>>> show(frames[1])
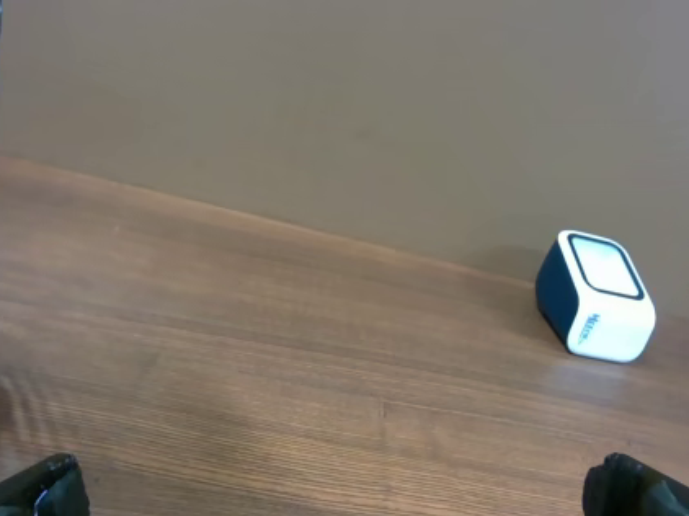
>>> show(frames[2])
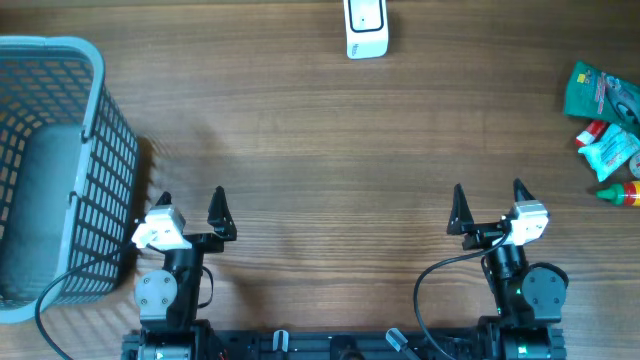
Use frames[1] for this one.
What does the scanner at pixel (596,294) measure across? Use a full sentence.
The physical width of the scanner at pixel (596,294) comes out to 0.122 meters.
